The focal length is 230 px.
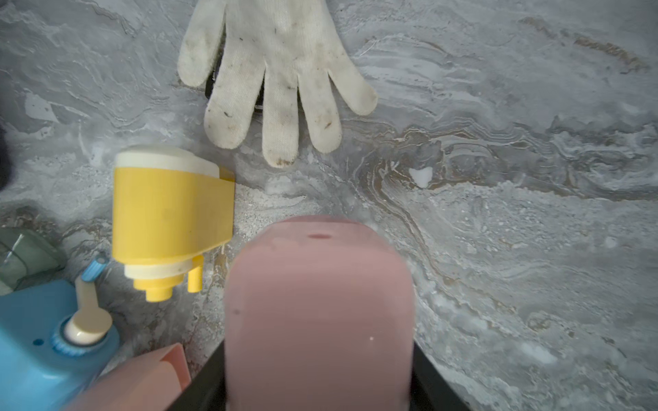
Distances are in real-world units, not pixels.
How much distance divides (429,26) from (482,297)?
0.24 m

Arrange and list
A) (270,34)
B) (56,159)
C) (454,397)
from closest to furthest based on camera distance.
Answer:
(454,397) → (270,34) → (56,159)

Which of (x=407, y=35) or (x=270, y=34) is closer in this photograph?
(x=270, y=34)

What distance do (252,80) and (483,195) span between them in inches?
8.70

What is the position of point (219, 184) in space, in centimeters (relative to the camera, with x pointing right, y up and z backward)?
(-7.6, 1.2, -17.5)

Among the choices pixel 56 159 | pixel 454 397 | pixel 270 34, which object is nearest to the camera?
pixel 454 397

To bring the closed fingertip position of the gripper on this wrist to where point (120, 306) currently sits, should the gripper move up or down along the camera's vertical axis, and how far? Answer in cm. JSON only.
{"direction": "down", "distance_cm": 3.6}

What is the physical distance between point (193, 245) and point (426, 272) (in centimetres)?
19.2

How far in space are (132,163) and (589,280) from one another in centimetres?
37.0

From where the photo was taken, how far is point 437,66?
219 mm

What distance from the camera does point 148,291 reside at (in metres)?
0.14

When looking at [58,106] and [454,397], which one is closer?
[454,397]

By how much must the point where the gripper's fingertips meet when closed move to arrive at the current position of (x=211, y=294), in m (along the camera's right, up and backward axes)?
(-0.096, -0.027, -0.110)

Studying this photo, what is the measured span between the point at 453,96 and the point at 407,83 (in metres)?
0.04

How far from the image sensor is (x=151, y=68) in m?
0.21

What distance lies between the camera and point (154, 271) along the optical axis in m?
0.13

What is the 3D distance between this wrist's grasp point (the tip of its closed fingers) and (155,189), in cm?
10.9

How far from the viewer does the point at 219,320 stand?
0.671 feet

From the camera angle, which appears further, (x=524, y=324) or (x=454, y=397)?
(x=524, y=324)

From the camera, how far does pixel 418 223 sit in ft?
0.69

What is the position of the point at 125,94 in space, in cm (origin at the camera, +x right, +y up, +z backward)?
(-17.7, 9.1, -21.1)

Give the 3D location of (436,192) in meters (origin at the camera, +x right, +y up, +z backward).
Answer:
(0.109, 0.008, -0.213)

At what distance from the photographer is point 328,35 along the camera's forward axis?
192 mm

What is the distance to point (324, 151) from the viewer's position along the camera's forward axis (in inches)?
8.19

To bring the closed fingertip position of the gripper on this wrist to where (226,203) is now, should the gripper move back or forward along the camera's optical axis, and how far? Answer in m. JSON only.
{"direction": "forward", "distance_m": 0.095}

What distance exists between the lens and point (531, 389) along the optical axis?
20.8 cm

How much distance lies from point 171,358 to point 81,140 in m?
0.20
